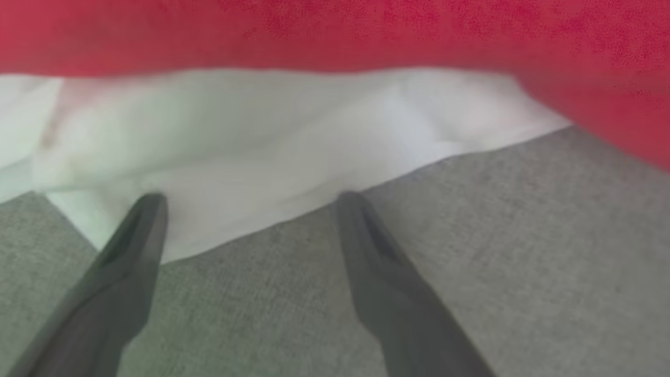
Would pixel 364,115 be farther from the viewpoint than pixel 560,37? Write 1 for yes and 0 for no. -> 1
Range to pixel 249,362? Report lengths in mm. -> 108
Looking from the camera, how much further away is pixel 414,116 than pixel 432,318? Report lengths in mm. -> 35
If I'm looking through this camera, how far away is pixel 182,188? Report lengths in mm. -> 101
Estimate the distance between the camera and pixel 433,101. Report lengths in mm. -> 106
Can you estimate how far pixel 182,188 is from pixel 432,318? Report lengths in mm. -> 63
